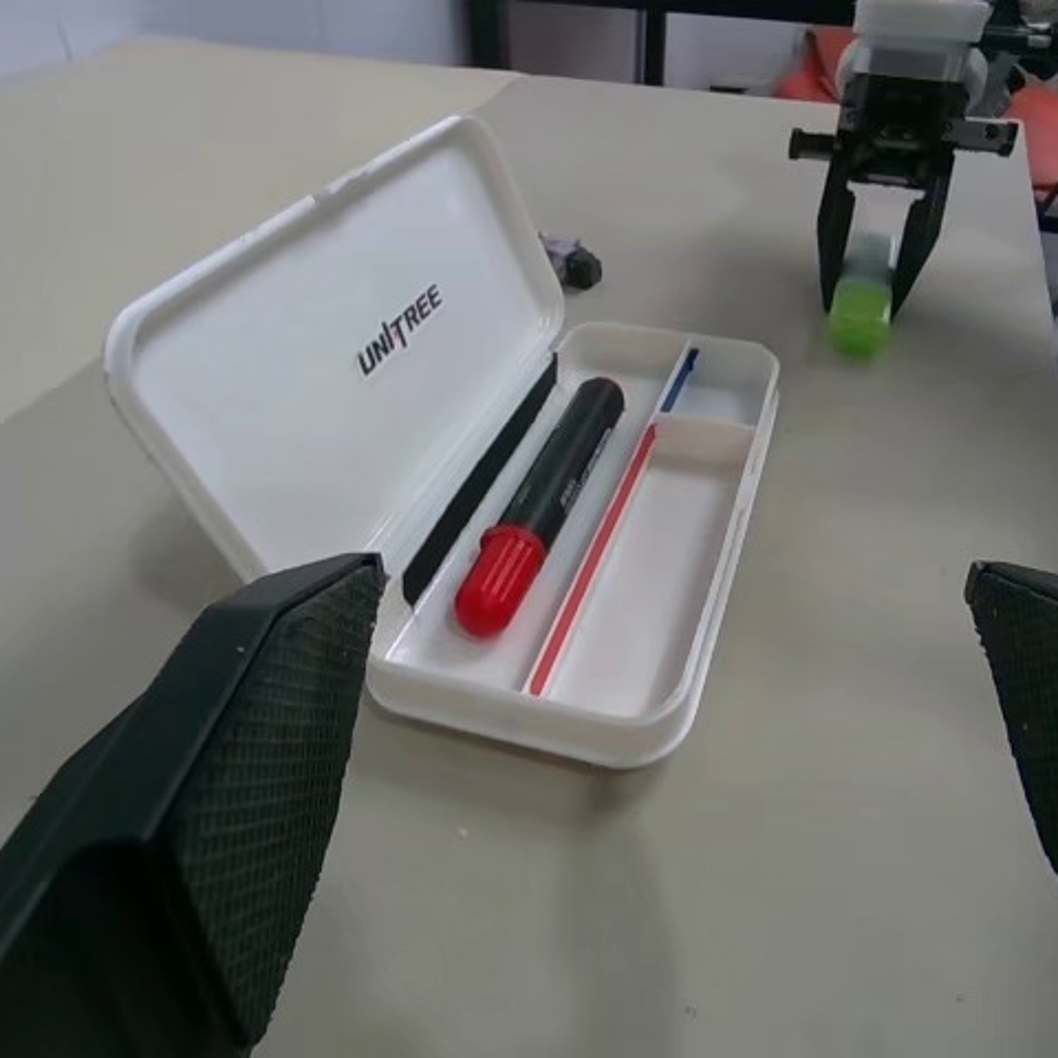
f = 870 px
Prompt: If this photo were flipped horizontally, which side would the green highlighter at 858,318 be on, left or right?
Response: left

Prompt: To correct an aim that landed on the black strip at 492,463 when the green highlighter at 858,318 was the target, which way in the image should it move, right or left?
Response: right

